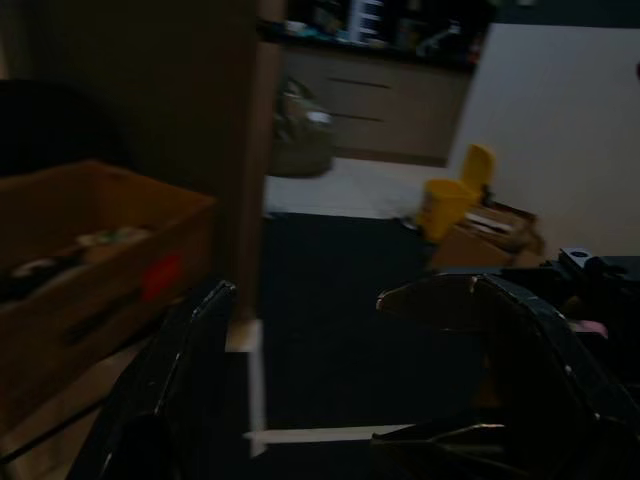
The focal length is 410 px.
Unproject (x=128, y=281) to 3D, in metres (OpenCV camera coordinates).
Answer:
(-0.283, 0.068, 0.581)

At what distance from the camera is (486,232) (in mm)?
1410

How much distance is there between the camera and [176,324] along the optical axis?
0.257 feet

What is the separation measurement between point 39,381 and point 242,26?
0.74 metres

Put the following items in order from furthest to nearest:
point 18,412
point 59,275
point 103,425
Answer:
point 59,275 > point 18,412 > point 103,425

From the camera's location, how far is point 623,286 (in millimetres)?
132

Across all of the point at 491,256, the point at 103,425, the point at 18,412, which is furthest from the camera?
the point at 491,256

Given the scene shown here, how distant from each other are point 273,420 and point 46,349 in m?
0.60

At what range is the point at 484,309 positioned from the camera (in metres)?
0.11

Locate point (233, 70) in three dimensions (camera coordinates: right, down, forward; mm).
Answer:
(-202, -362, 893)

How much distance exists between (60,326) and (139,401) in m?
0.52

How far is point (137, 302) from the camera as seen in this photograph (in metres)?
0.63

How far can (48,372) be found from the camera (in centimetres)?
50.3

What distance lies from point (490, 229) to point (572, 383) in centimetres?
145.0

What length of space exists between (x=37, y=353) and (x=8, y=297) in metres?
0.24

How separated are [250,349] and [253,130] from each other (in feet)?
1.99

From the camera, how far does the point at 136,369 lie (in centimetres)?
7.4

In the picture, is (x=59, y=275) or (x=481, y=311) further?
(x=59, y=275)

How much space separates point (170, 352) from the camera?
74mm

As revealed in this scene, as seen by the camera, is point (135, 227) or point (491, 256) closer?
point (135, 227)

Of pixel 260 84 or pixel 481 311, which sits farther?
pixel 260 84

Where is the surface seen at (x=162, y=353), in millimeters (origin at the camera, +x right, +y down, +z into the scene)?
(-30, 22, 74)

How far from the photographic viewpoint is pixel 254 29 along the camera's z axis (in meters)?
0.87
